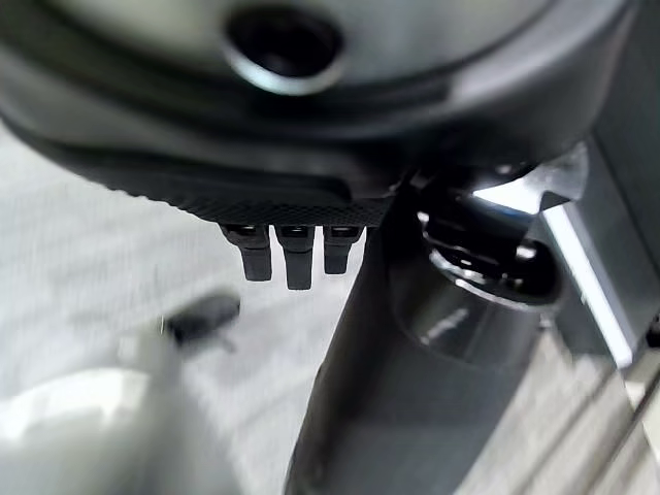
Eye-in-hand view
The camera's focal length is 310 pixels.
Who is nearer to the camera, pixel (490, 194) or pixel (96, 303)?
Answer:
Pixel (490, 194).
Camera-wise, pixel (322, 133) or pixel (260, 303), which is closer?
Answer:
Pixel (322, 133).
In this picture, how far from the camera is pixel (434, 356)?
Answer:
~68 mm.
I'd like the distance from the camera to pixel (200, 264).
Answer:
~594 mm.
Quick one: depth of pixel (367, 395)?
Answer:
~82 mm.
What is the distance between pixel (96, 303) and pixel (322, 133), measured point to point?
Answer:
~637 mm.
